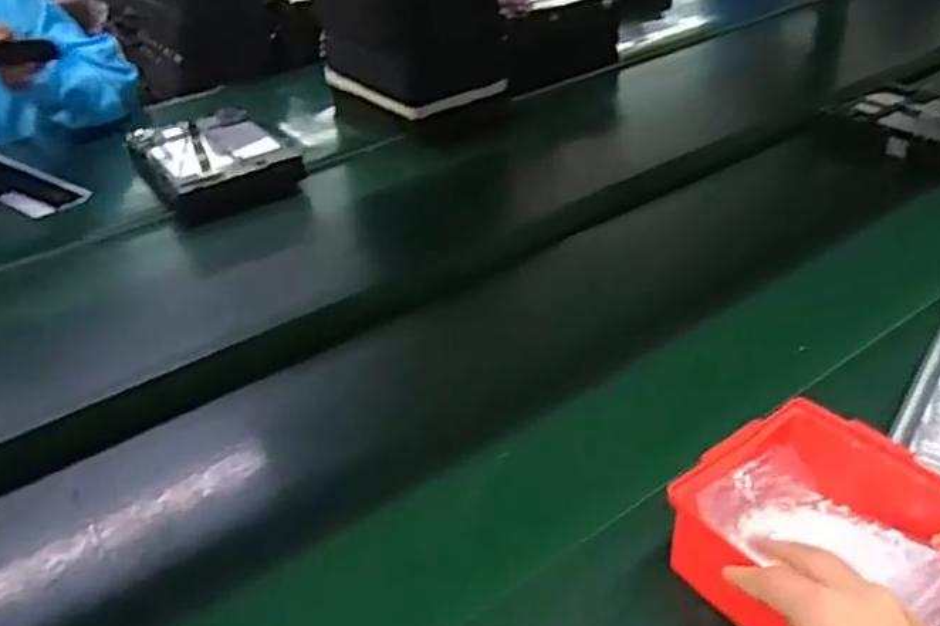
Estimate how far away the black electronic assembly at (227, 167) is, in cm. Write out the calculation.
Edge pixels: (149, 186), (289, 141)
Actual size ≈ 18.5 cm
Size in the image = √((289 − 149)² + (186 − 141)²) = 147 px
Focal length ≈ 810 px
Depth = focal length × actual size ÷ size in the image = 810 × 18.5 ÷ 147 = 101.9 cm
